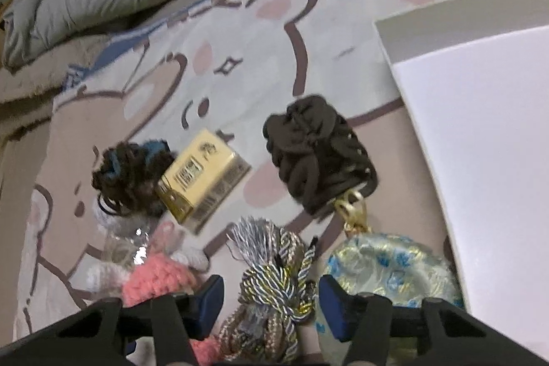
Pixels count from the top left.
Q1. After a quarter turn to the left, which edge would the shallow white box at column 496, row 73 be closer to, the bottom or top?
A1. Top.

Q2. Which vertical line of a 3x3 composition grid lies closer to the shallow white box at column 496, row 73: left or right?
A2. Right.

